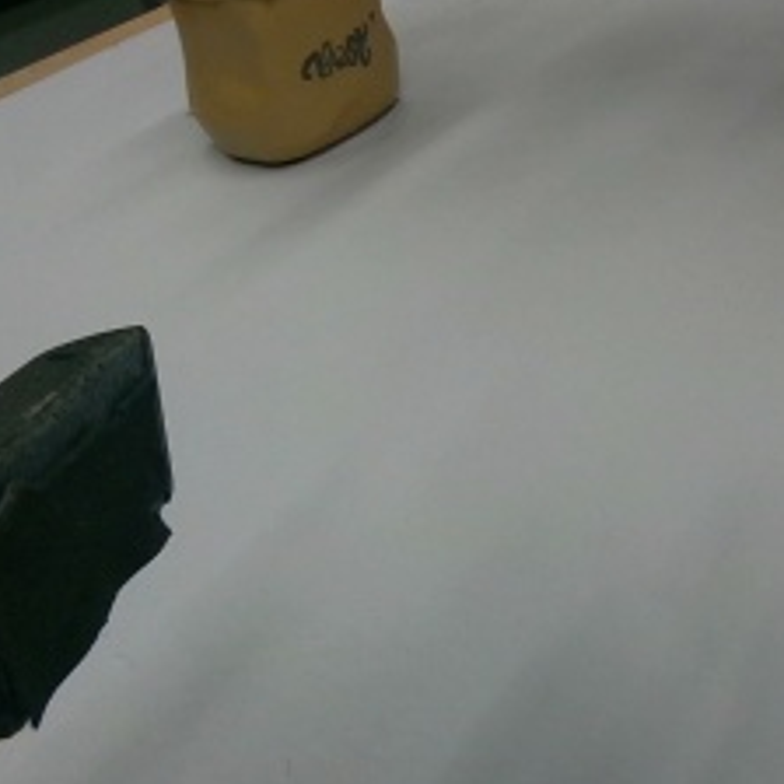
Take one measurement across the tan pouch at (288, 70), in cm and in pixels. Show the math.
Real size ≈ 7.9 cm
Edges: (187, 70), (397, 70)
Size in the image = 397 − 187 = 210 px
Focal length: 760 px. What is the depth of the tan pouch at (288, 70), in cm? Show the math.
Depth = focal length × real size ÷ size in the image = 760 × 7.9 ÷ 210 = 28.6 cm
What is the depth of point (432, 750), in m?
0.131
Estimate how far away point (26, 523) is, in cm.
7.0
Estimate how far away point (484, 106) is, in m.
0.307
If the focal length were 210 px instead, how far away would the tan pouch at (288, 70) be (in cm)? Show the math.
Depth = focal length × real size ÷ size in the image = 210 × 7.9 ÷ 210 = 7.9 cm
